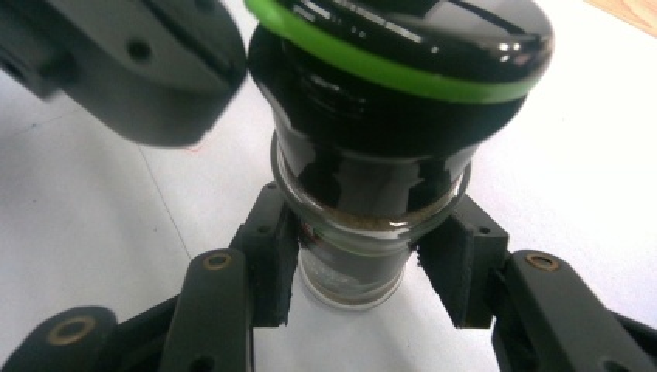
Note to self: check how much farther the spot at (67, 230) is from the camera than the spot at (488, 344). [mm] 24 millimetres.
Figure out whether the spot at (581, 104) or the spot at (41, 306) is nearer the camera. The spot at (41, 306).
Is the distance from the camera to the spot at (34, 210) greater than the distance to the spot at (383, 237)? Yes.
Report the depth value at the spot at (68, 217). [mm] 149 millimetres.
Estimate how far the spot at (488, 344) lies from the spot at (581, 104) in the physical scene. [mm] 143 millimetres.
